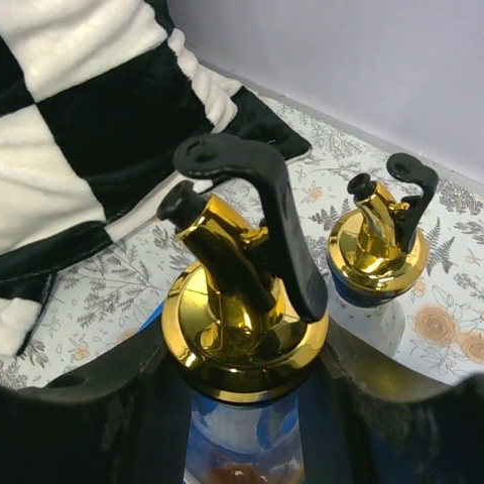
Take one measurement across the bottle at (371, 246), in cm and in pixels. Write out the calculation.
Physical size ~ 3.5 cm
Edges: (330, 233), (425, 263)
Size in pixels = sqrt((425 - 330)**2 + (263 - 233)**2) = 100 px
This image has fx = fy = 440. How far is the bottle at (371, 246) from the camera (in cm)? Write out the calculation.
Depth = focal length * physical size / size in pixels = 440 * 3.5 / 100 = 15.4 cm
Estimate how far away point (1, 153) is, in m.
0.386
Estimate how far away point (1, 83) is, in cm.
36.4
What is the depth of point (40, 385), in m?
0.398
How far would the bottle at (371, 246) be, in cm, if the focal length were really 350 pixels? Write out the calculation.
Depth = focal length * physical size / size in pixels = 350 * 3.5 / 100 = 12.2 cm
